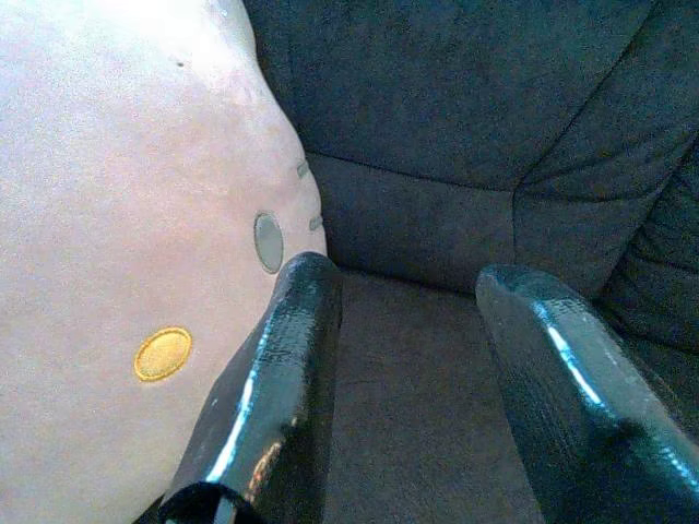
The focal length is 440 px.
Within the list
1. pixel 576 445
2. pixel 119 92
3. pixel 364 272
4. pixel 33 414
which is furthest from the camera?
pixel 364 272

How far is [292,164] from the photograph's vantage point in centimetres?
31.0

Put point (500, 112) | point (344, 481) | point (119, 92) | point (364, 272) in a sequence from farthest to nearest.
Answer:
point (364, 272) > point (500, 112) > point (344, 481) > point (119, 92)

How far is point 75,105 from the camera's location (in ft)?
0.609

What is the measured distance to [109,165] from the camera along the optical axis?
19.2 cm

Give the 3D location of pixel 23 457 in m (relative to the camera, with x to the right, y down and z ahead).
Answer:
(-0.125, 0.076, 0.168)

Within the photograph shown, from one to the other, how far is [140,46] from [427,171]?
25.2 centimetres

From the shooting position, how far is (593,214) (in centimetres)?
40.0

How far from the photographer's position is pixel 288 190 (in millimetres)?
300

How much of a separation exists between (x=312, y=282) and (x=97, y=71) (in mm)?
178

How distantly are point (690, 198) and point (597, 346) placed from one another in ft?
1.381

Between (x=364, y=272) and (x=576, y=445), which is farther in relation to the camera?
(x=364, y=272)

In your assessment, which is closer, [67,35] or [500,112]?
[67,35]

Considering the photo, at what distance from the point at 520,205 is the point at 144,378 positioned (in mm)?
338

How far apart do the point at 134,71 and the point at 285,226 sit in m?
0.122

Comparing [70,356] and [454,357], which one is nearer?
[70,356]

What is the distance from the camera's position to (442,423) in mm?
341

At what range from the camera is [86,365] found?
181 mm

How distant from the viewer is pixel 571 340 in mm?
65

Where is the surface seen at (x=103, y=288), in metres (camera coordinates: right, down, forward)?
(-0.104, 0.013, 0.185)

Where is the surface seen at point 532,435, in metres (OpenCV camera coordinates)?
(0.030, 0.029, 0.072)

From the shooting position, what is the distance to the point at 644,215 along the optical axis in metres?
0.398

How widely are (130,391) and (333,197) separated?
0.864 feet
